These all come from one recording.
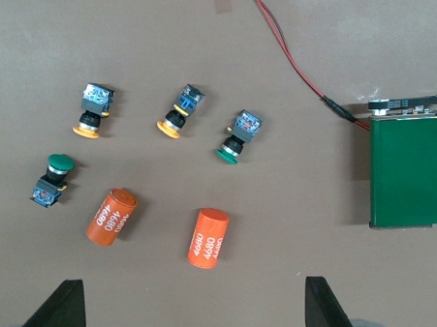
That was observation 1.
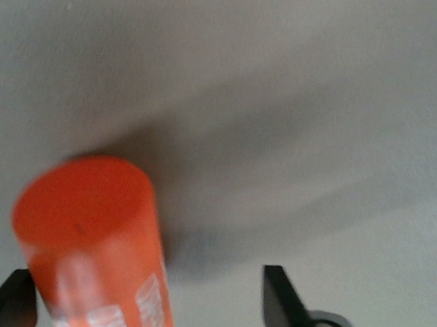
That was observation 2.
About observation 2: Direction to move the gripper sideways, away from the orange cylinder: right.
